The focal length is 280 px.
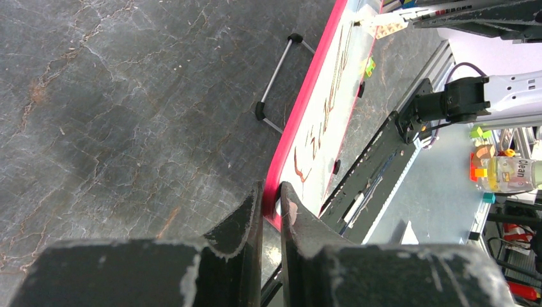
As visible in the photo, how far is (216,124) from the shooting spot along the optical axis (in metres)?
0.345

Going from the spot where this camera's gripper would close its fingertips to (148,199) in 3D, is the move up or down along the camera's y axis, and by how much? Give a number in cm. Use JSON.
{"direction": "down", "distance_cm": 3.0}

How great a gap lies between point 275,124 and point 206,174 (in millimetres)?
127

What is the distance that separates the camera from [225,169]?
35.2cm

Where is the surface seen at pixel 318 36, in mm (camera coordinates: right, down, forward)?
(73, -198, 462)

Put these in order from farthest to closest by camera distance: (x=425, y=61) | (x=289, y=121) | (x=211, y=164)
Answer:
(x=425, y=61), (x=211, y=164), (x=289, y=121)

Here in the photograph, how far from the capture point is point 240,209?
0.344 ft

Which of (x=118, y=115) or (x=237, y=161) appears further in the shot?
(x=237, y=161)

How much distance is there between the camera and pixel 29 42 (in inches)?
9.51

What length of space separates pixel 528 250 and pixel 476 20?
3.327m

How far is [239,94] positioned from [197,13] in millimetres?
109

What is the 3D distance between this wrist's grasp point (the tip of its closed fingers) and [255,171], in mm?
230

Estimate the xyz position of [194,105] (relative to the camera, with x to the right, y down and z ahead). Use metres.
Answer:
(-0.096, -0.059, 0.329)

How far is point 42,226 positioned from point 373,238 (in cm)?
50.2

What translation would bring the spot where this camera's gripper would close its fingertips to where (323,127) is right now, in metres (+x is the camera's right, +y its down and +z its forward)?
(0.040, -0.040, 0.070)

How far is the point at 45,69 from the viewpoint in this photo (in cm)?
24.7

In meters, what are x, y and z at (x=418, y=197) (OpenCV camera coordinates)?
(0.338, 0.103, 0.647)

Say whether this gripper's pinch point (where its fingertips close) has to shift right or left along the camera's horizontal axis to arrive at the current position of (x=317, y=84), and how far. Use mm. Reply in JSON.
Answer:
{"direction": "right", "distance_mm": 25}

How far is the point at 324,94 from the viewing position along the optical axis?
0.604ft

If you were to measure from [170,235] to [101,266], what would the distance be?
0.302m

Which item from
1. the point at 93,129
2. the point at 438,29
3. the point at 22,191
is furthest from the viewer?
the point at 438,29

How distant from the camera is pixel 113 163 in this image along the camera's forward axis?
276mm

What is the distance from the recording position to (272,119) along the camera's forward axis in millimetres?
398

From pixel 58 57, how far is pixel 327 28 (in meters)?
0.249

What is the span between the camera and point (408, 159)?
2.047 ft

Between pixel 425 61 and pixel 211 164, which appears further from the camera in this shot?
pixel 425 61

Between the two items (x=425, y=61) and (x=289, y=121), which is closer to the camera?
(x=289, y=121)
